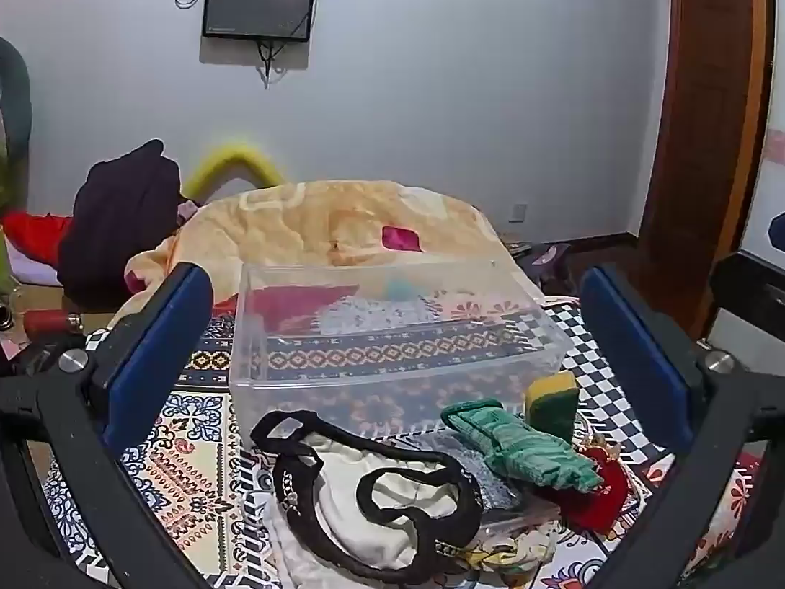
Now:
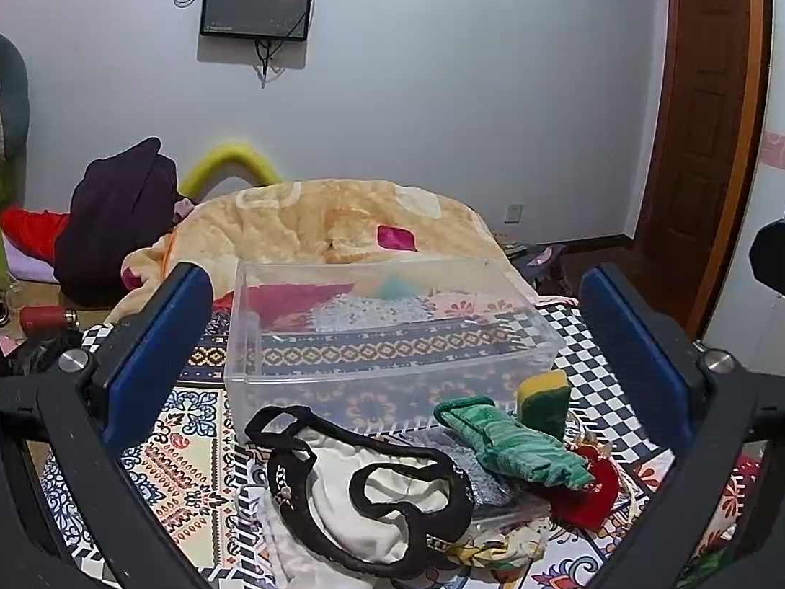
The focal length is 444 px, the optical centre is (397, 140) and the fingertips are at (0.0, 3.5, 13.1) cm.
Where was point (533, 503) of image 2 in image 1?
[542, 506]
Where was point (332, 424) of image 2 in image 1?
[339, 429]
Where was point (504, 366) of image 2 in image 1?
[512, 368]
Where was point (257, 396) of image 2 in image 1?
[263, 400]
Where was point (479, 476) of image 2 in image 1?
[487, 480]
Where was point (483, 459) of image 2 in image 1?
[491, 463]
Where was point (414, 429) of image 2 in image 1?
[421, 432]
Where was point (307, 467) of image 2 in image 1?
[313, 472]
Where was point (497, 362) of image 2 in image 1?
[504, 364]
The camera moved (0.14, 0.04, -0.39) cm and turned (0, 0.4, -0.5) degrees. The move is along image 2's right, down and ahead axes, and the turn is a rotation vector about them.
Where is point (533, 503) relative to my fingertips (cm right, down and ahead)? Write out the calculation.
Same point in image 1: (542, 506)
Lens distortion: too large to triangulate
Depth ~ 19.8 cm
Right of the camera ~ 8.5 cm
Down from the camera ~ 22.7 cm
From the fingertips = (right, down, depth) - fingertips = (8.5, 22.7, 19.8) - (0.0, 3.5, 13.1) = (8.5, 19.2, 6.7) cm
If I closed now, would that point be between the fingertips? no
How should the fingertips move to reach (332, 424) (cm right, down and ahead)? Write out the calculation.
Same point in image 1: (339, 429)
Lens distortion: too large to triangulate
Depth ~ 24.7 cm
Right of the camera ~ -4.3 cm
Down from the camera ~ 18.8 cm
From the fingertips = (right, down, depth) - fingertips = (-4.3, 18.8, 24.7) - (0.0, 3.5, 13.1) = (-4.3, 15.3, 11.6) cm
If I closed now, would that point be between the fingertips? no
